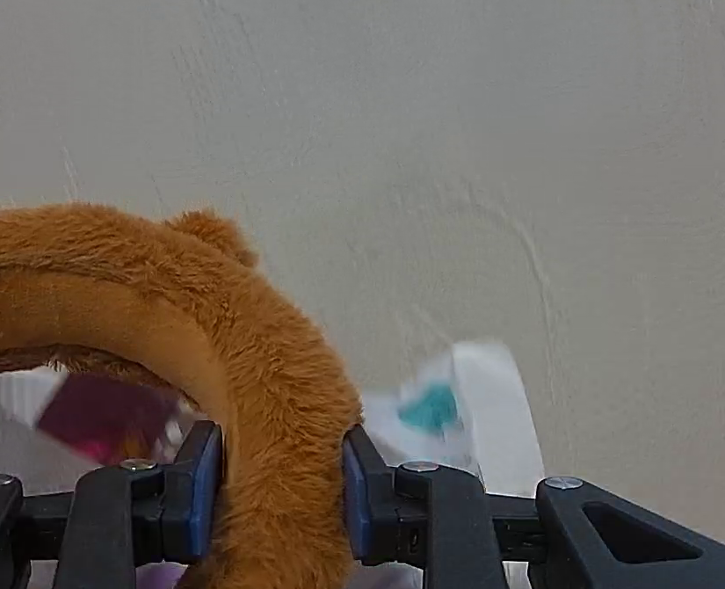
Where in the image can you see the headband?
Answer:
(x=255, y=414)
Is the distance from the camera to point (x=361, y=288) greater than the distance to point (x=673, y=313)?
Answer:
Yes.
